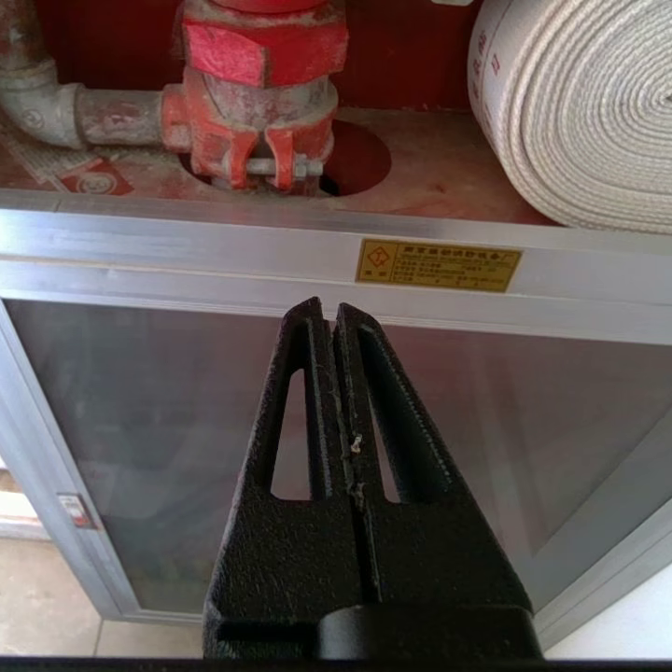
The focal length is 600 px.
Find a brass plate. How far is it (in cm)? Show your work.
Position in the image: (437, 264)
Edge pixels: (359, 260), (514, 271)
Size in pixels = √((514 − 359)² + (271 − 260)²) = 155 px
Physical size ≈ 9.3 cm
Distance = focal length × physical size ÷ size in pixels = 600 × 9.3 ÷ 155 = 36.0 cm
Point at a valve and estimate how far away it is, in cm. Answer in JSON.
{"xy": [261, 57], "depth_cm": 32.0}
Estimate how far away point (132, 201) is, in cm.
36.4
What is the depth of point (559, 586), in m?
0.78
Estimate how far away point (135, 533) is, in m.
0.71
